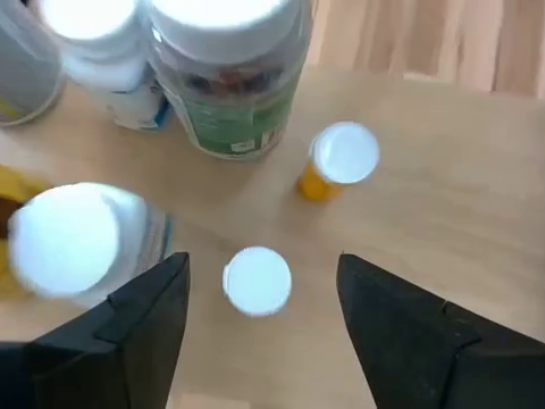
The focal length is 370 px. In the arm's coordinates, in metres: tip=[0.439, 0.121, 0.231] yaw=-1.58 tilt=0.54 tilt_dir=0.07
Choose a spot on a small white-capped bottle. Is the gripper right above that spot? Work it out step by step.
Small white-capped bottle: at (256, 283)
Spot straight below the gripper: (268, 273)
Gap right in the picture: about -0.005 m
Gap up in the picture: about -0.004 m
Picture right, in the arm's axes = (cos(yaw), sin(yaw)) = (cos(-1.58), sin(-1.58)) = (-0.009, -1.000)
Picture up, in the arm's axes = (-sin(yaw), cos(yaw)) = (1.000, -0.009)
Move = gap right * picture right + gap up * picture up = -0.005 * (-0.009, -1.000) + (-0.004) * (1.000, -0.009) = (-0.004, 0.005) m
Target = tip + move = (0.439, 0.121) + (-0.004, 0.005) = (0.435, 0.126) m
Length of the move = sqrt((-0.004)^2 + 0.005^2) = 0.006 m
Lined up (within 0.02 m)? 0.006 < 0.02, so yes
